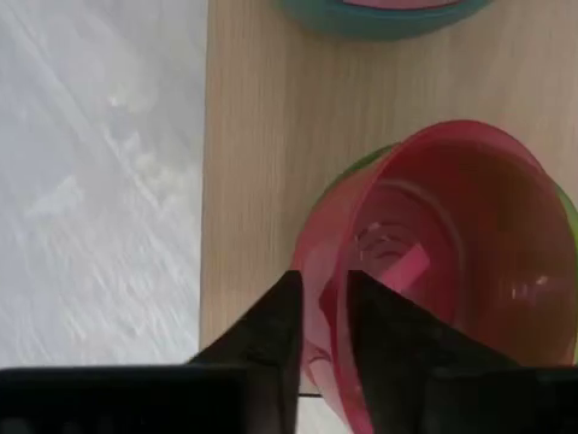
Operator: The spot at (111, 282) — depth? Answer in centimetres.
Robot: 25.2 cm.
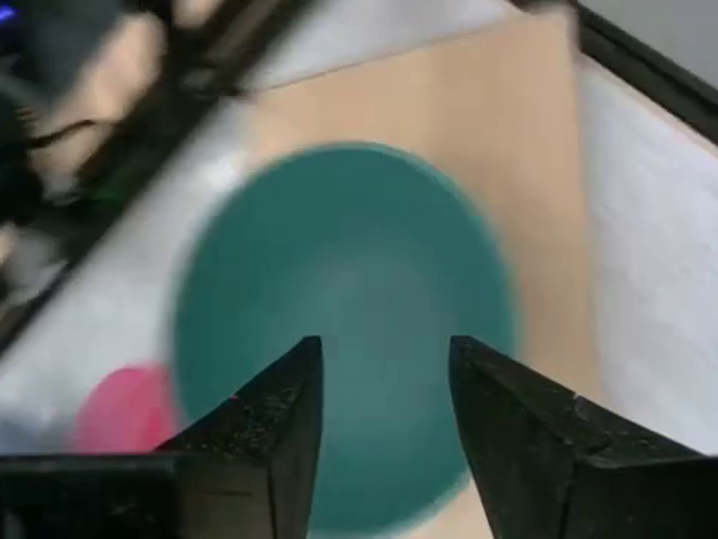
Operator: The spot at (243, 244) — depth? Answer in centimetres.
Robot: 24.6 cm.
